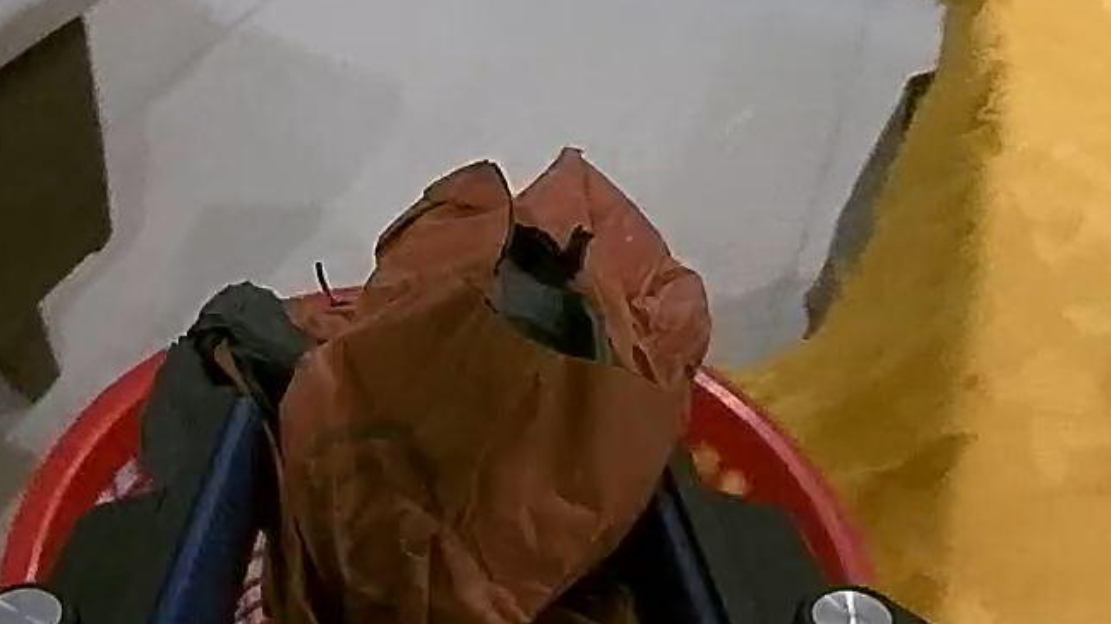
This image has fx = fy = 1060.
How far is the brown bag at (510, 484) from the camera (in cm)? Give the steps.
True size ≈ 3.6 cm
Edge pixels: (280, 450), (645, 505)
Apparent size = √((645 - 280)² + (505 - 450)²) = 369 px
Depth = focal length × true size / apparent size = 1060 × 3.6 / 369 = 10.3 cm
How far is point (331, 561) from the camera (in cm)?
9.6
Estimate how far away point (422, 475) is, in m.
0.10
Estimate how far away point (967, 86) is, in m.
0.48
